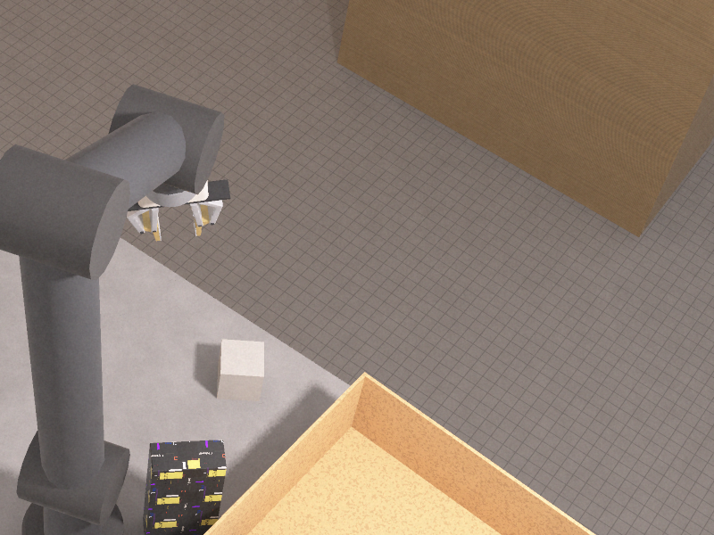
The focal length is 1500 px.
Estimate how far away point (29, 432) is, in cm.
192.2
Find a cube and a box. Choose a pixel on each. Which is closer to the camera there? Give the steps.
Cube: at (240, 370), depth ≈ 196.5 cm
Box: at (184, 487), depth ≈ 175.0 cm
Comparison: 175.0 < 196.5
Closer: box
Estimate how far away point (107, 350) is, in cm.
202.2
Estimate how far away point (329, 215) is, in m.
3.462
